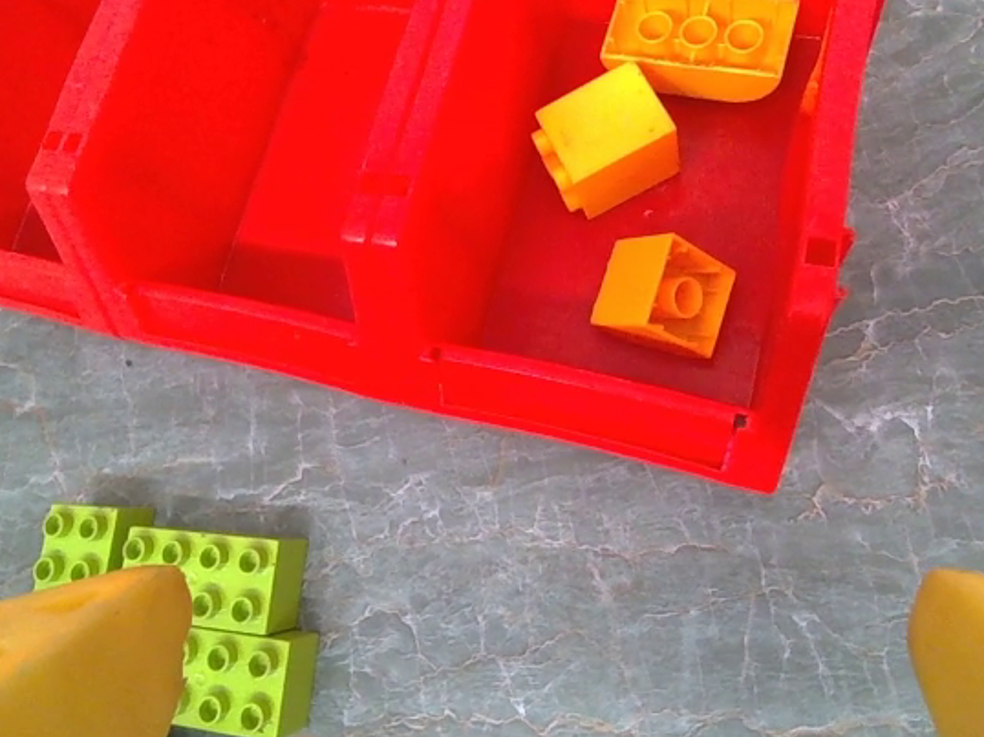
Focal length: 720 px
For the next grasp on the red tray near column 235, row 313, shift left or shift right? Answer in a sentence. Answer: In this image, the red tray near column 235, row 313 sits on the gripper's left.
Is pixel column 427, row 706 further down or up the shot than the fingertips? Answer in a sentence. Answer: In the shot, pixel column 427, row 706 appears further down.
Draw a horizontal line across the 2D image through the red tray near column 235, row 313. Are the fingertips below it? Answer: Yes.
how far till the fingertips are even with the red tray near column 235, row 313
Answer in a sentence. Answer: In the pointing direction, the distance still to close between the jaws and the red tray near column 235, row 313 is 15.2cm.
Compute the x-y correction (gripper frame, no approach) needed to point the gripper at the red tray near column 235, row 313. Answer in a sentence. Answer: It's 10.8cm to the left and 2.7cm down in the gripper's frame.
